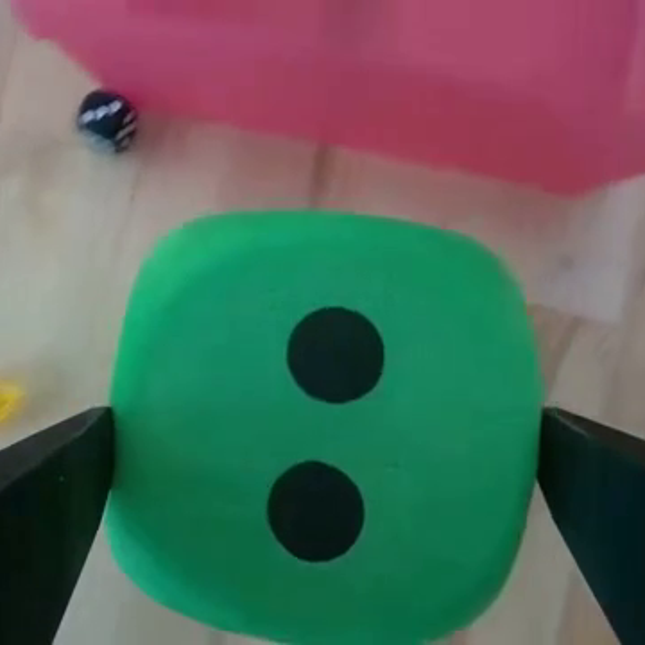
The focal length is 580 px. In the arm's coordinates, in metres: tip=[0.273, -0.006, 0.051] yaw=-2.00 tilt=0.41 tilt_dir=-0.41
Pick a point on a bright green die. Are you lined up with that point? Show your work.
Bright green die: at (326, 400)
Where the gripper would land: (327, 428)
Error right in the picture ≈ 0.000 m
Error up in the picture ≈ 0.005 m
Picture right, in the arm's axes = (cos(yaw), sin(yaw)) = (cos(-2.00), sin(-2.00)) = (-0.416, -0.909)
Picture up, in the arm's axes = (-sin(yaw), cos(yaw)) = (0.909, -0.416)
Move = error right × picture right + error up × picture up = 0.000 × (-0.416, -0.909) + 0.005 × (0.909, -0.416) = (0.005, -0.002) m
Target = tip + move = (0.273, -0.006) + (0.005, -0.002) = (0.278, -0.008) m
Distance to move = √(0.005² + (-0.002)²) = 0.005 m
Lined up (within 0.02 m)? 0.005 < 0.02, so yes
